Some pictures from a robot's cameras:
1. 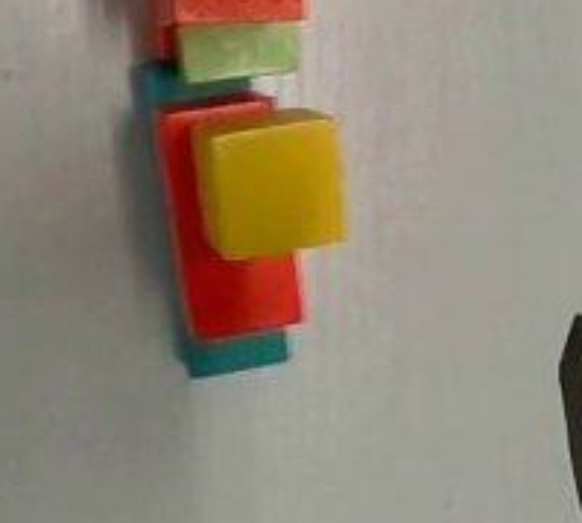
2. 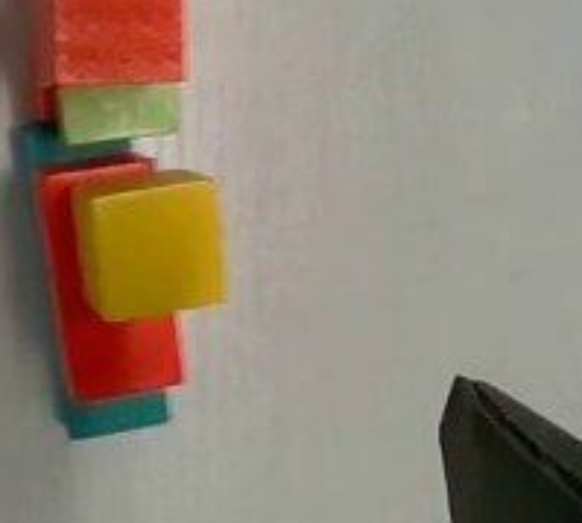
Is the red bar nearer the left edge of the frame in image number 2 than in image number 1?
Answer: yes
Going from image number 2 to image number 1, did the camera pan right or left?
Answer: left
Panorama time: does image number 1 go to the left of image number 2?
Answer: yes
